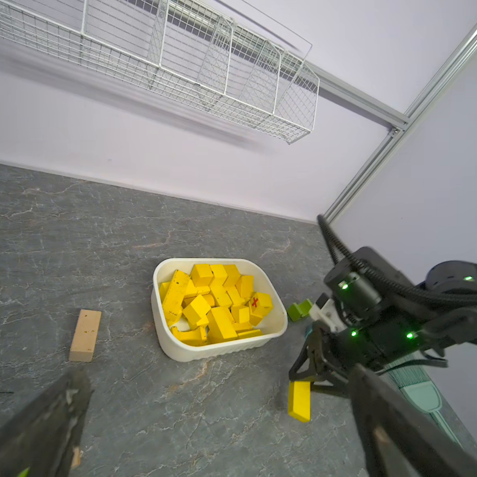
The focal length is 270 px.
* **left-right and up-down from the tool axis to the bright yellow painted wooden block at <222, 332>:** right by 0.019 m and down by 0.259 m
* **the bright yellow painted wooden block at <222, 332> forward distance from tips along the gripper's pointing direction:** 0.278 m
